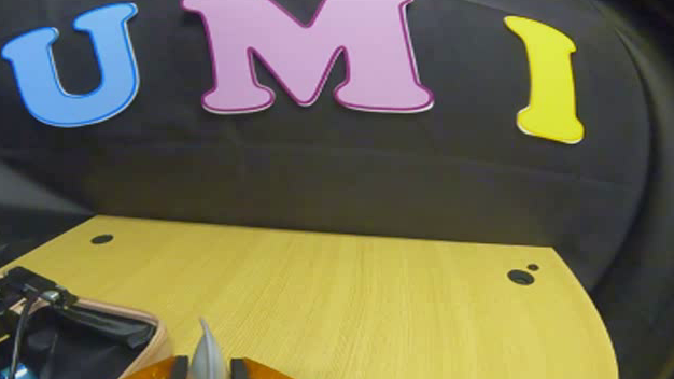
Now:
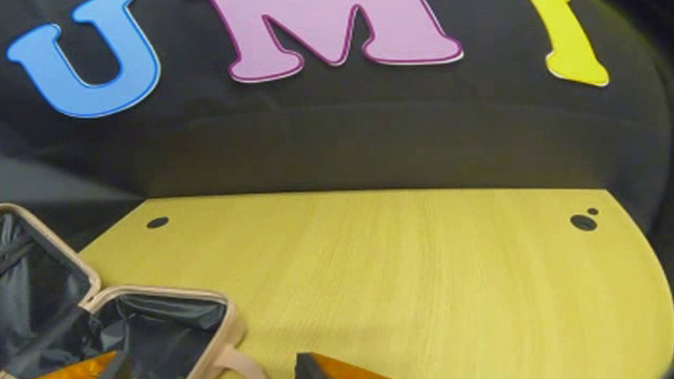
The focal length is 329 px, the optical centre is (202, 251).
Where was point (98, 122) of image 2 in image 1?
[66, 131]
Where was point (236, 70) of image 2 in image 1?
[208, 99]
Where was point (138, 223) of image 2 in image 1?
[83, 237]
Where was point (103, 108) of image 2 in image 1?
[75, 118]
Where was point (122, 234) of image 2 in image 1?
[64, 245]
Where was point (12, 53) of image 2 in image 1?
[6, 50]
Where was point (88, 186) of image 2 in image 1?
[43, 194]
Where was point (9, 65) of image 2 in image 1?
[0, 61]
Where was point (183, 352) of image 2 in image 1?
[105, 367]
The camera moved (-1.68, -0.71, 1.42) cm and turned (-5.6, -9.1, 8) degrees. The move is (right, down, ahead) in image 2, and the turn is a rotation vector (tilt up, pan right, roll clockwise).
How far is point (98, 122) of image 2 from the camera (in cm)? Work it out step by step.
Same point in image 1: (66, 131)
Lens distortion: too large to triangulate
Depth ≈ 65.3 cm
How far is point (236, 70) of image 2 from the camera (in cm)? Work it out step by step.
Same point in image 1: (208, 99)
Lens distortion: too large to triangulate
Depth ≈ 47.4 cm
